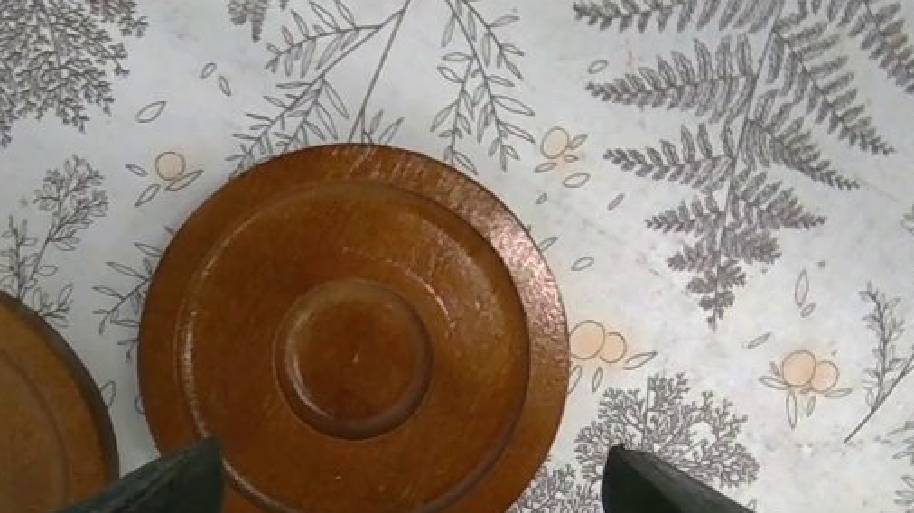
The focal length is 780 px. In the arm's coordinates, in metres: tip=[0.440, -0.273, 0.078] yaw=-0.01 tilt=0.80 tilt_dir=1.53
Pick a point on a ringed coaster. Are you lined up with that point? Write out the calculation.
Ringed coaster: pixel (354, 345)
Where the gripper would land if lowered straight down: (409, 427)
Offset right in the picture ~ -0.014 m
Offset up in the picture ~ 0.022 m
Picture right, in the arm's axes = (cos(yaw), sin(yaw)) = (cos(-0.01), sin(-0.01)) = (1.000, -0.010)
Picture up, in the arm's axes = (-sin(yaw), cos(yaw)) = (0.010, 1.000)
Move = offset right * picture right + offset up * picture up = -0.014 * (1.000, -0.010) + 0.022 * (0.010, 1.000) = (-0.014, 0.022) m
New position = tip + move = (0.440, -0.273) + (-0.014, 0.022) = (0.426, -0.251) m
Length of the move = sqrt((-0.014)**2 + 0.022**2) = 0.026 m
Lined up (within 0.02 m)? 0.026 >= 0.02, so no
